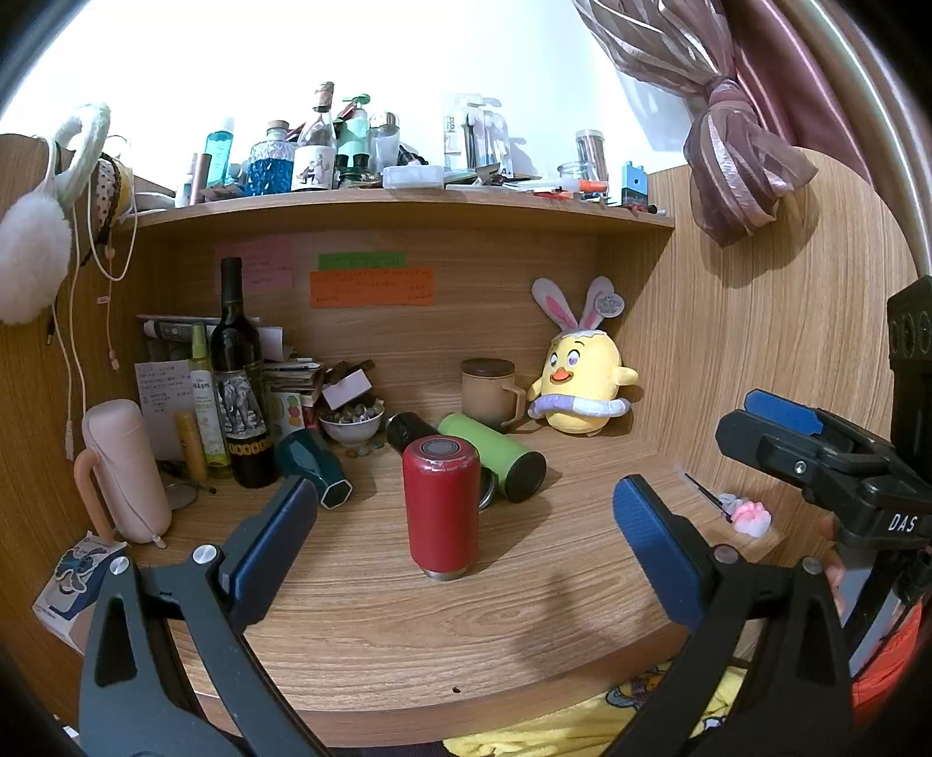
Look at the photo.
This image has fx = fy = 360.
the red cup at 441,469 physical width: 5 centimeters
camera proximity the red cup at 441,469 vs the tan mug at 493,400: the red cup
